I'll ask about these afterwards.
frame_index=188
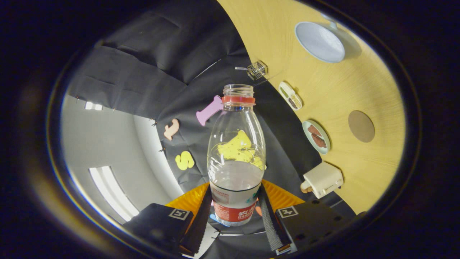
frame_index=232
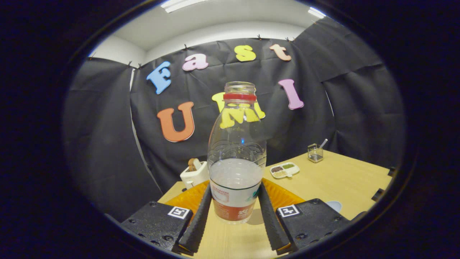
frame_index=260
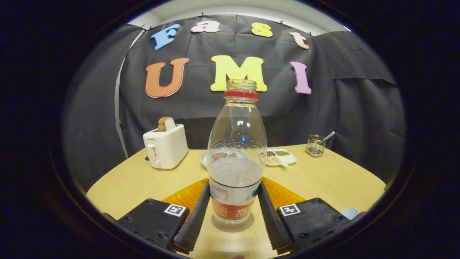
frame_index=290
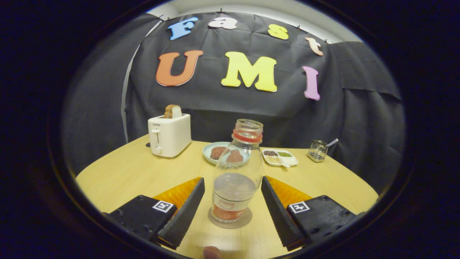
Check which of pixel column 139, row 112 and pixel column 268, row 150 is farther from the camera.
Pixel column 139, row 112.
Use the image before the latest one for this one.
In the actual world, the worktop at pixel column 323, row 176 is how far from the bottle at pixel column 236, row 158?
Approximately 40cm.
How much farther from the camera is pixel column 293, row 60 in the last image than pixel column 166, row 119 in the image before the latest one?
19cm.
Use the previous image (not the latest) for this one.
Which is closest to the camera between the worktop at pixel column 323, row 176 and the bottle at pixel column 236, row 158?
The bottle.
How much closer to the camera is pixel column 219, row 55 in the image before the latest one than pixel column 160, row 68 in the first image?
10cm.
